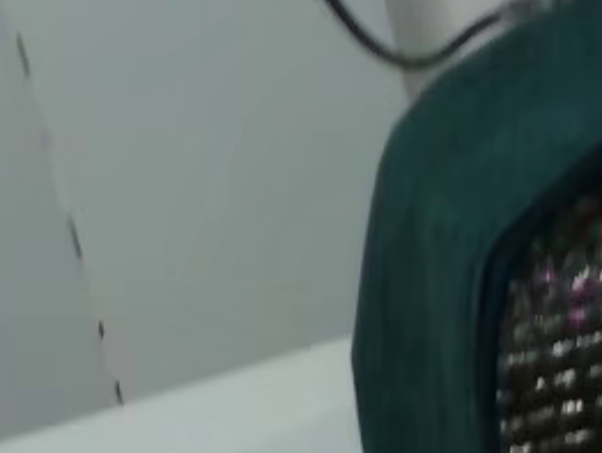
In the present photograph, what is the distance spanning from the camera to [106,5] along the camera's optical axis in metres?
1.186

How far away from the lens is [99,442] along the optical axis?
62.4 cm

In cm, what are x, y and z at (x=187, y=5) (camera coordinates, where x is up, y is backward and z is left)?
(18.9, -118.6, 9.7)

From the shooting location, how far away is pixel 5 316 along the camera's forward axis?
122.2cm

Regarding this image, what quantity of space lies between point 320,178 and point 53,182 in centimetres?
23.4

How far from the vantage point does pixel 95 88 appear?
1.198 meters

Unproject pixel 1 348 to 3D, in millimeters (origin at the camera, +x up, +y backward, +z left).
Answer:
(-109, -1225, 268)

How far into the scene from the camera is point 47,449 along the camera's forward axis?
63.1 centimetres

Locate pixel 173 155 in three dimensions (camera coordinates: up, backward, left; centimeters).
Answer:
(6.2, -120.9, 11.1)

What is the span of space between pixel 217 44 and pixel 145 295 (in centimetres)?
23.0

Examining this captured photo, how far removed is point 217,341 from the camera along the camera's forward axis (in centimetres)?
124.0

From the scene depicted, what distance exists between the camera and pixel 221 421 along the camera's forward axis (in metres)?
0.619

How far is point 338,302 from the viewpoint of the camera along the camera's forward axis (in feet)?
4.056

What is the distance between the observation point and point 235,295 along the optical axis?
48.53 inches
